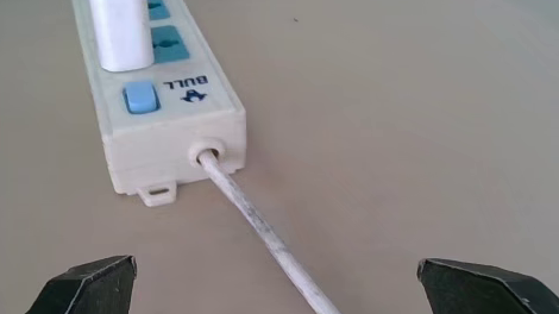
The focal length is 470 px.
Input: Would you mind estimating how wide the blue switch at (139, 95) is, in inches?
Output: Maybe 0.5 in.
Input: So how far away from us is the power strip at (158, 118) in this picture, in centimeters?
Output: It's 19.0 cm away.
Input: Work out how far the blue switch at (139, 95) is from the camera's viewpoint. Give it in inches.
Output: I'd say 7.6 in.
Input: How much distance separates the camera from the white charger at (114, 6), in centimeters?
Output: Estimated at 18.6 cm.
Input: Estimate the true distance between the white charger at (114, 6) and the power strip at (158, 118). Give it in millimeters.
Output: Just about 47 mm.
